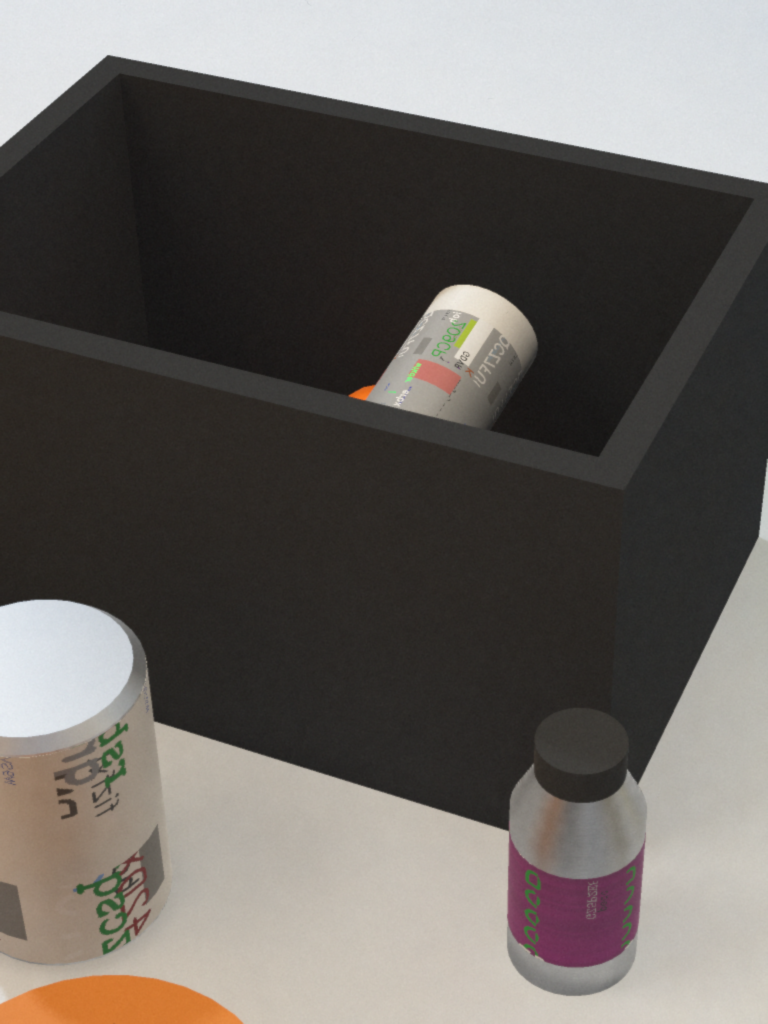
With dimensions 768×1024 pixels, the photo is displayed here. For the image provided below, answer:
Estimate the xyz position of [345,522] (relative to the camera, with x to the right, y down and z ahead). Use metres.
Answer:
(-0.013, 0.004, 0.731)

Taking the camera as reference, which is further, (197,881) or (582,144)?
(582,144)

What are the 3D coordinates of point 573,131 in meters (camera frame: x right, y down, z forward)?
(0.106, -0.212, 1.200)

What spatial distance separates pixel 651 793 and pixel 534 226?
229 mm

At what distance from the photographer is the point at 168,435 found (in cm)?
74.2

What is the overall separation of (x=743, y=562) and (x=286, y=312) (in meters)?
0.225

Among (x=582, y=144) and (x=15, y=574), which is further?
(x=582, y=144)

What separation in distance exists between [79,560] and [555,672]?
0.619ft

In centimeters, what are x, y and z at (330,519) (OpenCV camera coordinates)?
(-1.8, 0.3, 73.3)

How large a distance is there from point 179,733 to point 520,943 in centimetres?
17.5

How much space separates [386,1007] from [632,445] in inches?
8.21

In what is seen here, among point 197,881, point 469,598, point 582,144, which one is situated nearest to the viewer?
point 469,598

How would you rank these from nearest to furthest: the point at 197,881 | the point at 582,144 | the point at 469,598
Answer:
the point at 469,598 → the point at 197,881 → the point at 582,144

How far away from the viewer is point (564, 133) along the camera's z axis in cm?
119.8

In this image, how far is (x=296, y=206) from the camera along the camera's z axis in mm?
901

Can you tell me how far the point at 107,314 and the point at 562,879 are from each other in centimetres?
36.7

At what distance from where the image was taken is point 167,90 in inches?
35.18

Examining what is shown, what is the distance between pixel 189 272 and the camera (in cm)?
94.8

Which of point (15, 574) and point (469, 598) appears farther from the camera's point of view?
point (15, 574)

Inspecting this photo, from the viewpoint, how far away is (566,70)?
4.123ft

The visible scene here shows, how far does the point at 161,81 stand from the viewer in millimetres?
892

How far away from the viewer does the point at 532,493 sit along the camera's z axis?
0.688 metres

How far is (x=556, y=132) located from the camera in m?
1.199
